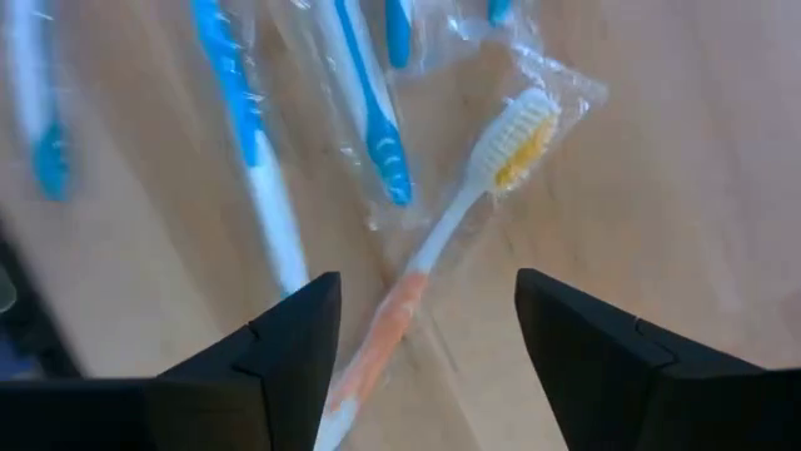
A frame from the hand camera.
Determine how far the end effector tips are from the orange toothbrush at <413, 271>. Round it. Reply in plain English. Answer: The gap is 3 centimetres.
